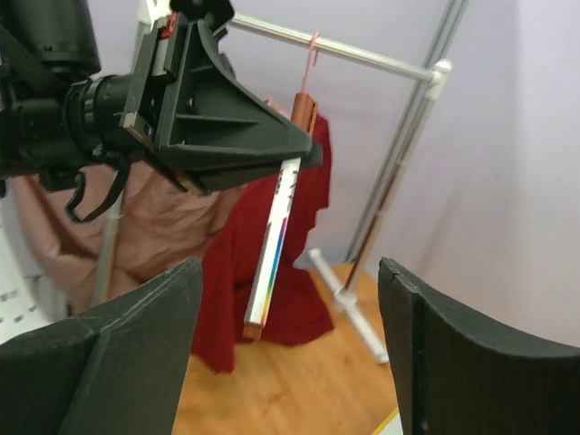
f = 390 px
<question>Give me the range from the camera to the spot at pixel (x=78, y=373). No need to be exact.</question>
<answer>around 0.07 m</answer>
<question>Give me the range from the camera to the spot at pixel (x=152, y=379). No need to be exact.</question>
<answer>around 0.10 m</answer>
<question>Give me the range from the camera to the spot at pixel (x=480, y=411). No need to be exact.</question>
<answer>around 0.06 m</answer>
<question>Give me the range from the camera to the spot at pixel (x=355, y=238). No need to be exact.</question>
<answer>around 1.11 m</answer>
<question>Give me the range from the camera to the spot at pixel (x=420, y=410). No need to be exact.</question>
<answer>around 0.09 m</answer>
<question>Give me the range from the camera to the spot at pixel (x=211, y=159). No need to be exact.</question>
<answer>around 0.22 m</answer>
